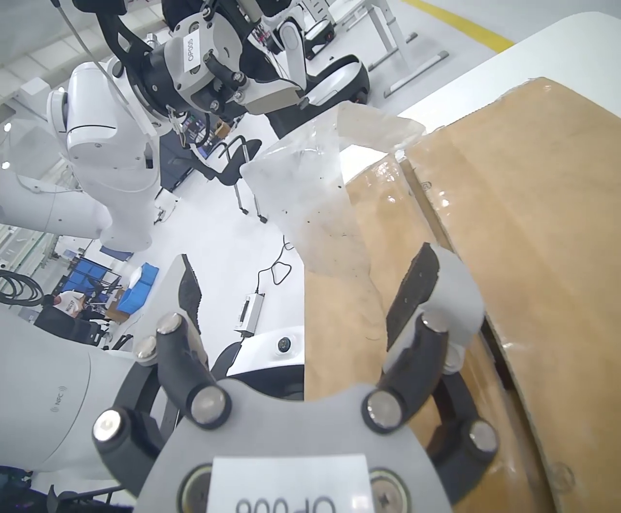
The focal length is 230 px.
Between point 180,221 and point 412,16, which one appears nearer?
point 412,16

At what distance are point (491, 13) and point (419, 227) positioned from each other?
242.6 centimetres

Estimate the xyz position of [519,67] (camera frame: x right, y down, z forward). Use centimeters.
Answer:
(38.4, -31.3, 35.7)

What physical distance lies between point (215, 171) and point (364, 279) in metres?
1.844

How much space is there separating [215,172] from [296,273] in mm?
1016

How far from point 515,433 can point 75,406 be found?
1.820ft

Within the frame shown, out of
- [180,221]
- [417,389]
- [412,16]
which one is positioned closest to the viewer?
[417,389]

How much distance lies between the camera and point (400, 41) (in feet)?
5.016

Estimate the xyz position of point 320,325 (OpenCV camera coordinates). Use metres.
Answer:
(0.015, 0.062, 0.184)

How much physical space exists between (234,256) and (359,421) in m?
2.076

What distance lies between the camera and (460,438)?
2.42 inches

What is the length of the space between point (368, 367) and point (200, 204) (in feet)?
12.512

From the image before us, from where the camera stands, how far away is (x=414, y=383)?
0.207 ft

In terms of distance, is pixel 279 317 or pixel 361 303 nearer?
pixel 361 303

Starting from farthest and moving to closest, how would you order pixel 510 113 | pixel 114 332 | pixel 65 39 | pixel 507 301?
pixel 65 39
pixel 114 332
pixel 510 113
pixel 507 301

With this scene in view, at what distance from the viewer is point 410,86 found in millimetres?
1635

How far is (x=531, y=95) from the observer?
15.1 centimetres

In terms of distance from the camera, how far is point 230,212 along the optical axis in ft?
8.582

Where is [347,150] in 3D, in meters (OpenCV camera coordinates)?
(0.117, -0.245, 0.589)

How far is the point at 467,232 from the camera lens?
136 mm

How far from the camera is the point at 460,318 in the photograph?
0.075 m

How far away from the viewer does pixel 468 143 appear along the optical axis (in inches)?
6.63
